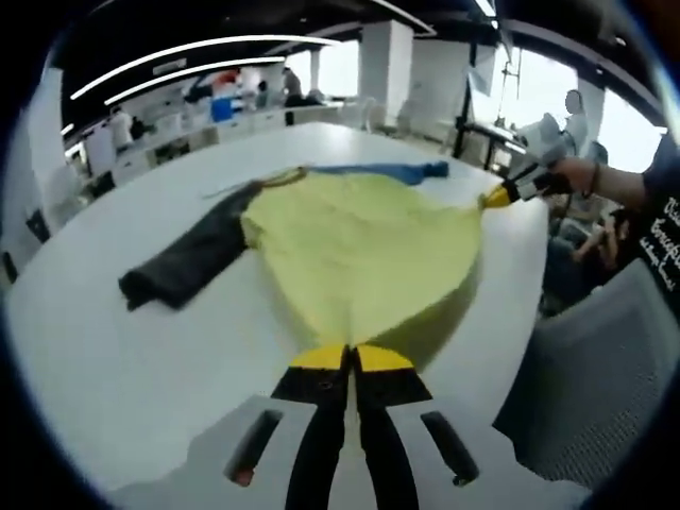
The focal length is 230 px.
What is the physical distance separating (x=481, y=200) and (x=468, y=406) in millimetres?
310

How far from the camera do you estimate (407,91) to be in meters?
3.65

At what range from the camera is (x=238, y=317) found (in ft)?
0.65

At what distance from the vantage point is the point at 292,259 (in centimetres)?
25.7

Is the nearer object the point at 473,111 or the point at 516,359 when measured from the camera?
the point at 516,359

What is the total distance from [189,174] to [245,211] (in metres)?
0.39

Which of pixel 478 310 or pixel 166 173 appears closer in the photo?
pixel 478 310

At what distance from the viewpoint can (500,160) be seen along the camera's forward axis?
6.599 feet

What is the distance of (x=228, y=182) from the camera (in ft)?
1.48

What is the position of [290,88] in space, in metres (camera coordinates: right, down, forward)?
(-1.034, -2.879, 3.199)

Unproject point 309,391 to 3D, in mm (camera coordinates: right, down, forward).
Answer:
(-14, 50, 68)

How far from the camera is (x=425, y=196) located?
415 mm

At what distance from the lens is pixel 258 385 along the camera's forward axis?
0.489 ft

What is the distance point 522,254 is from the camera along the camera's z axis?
29.2cm

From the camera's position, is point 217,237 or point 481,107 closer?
point 217,237

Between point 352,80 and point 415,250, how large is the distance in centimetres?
533.6

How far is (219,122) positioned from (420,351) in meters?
2.36
